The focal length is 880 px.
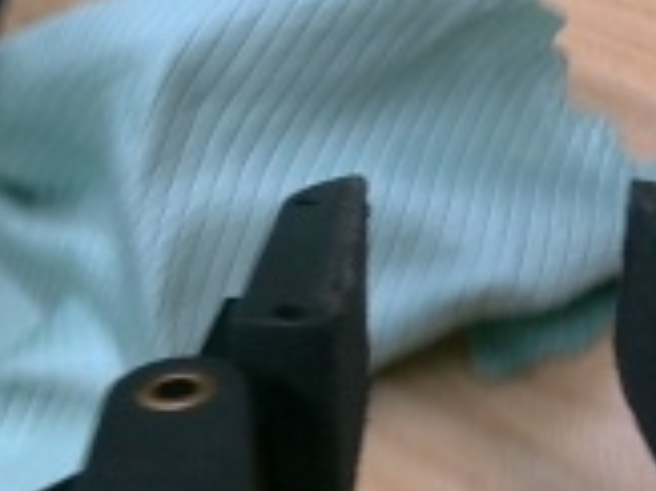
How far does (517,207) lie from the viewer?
11.6cm

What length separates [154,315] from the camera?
0.425 ft

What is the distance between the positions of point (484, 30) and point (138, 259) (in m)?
0.058

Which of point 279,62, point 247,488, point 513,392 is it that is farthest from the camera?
point 513,392

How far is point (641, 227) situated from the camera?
0.089 meters

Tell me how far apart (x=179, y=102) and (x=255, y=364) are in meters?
0.057

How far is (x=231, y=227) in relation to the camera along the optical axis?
0.121 meters

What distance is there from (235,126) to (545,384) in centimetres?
6.5

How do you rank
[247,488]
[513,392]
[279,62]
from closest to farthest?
[247,488]
[279,62]
[513,392]

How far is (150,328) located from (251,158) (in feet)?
0.103

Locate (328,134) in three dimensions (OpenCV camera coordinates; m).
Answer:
(0.000, -0.015, 0.117)

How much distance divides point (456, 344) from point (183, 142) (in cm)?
6.0

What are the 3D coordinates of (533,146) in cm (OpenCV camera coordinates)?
(2.8, -1.3, 11.6)

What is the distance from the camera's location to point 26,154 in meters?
0.162

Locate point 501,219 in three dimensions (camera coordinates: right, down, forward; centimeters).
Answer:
(2.3, -0.4, 11.6)

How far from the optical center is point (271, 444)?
7.1 cm

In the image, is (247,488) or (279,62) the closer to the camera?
(247,488)

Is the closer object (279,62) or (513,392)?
(279,62)

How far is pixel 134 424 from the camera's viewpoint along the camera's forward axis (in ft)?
0.211

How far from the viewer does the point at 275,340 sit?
7.0cm

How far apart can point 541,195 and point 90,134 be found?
72mm

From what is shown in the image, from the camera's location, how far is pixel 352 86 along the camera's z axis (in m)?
0.115

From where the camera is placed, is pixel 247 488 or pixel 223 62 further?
pixel 223 62
